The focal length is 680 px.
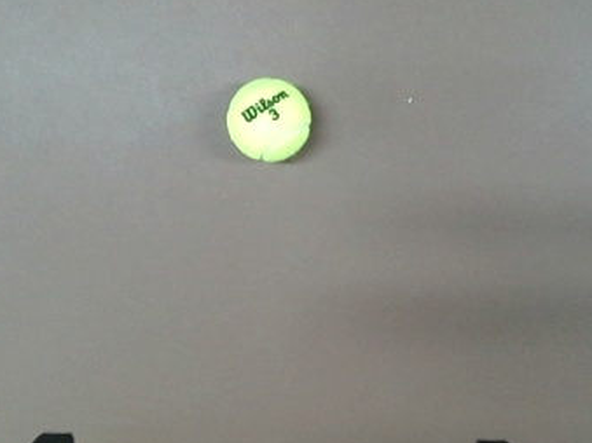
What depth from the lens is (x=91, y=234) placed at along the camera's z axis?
0.617 meters

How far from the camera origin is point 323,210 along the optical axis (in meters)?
0.608

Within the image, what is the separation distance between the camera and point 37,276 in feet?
2.046

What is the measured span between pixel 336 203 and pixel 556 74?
22.4cm

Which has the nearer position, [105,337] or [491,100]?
[491,100]

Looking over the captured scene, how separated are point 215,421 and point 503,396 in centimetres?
27.1

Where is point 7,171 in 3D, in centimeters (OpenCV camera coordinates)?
(-25.7, -4.5, 61.2)

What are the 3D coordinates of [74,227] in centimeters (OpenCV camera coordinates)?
(-20.0, 0.5, 61.7)

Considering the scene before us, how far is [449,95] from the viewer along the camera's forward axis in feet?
1.937

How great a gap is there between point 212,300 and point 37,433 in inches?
8.36

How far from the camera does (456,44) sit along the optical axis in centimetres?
58.4

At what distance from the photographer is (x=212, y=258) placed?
0.617 meters

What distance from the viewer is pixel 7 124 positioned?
60.6 centimetres

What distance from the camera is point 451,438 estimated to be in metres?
0.633

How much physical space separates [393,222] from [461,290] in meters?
0.089

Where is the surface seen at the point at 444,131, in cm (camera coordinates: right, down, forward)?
(13.1, -8.0, 59.5)

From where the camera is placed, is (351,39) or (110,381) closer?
(351,39)

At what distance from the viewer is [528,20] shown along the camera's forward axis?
0.579 meters

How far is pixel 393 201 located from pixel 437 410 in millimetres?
202

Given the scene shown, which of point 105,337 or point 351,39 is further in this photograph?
point 105,337

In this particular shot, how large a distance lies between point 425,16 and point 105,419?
469 millimetres
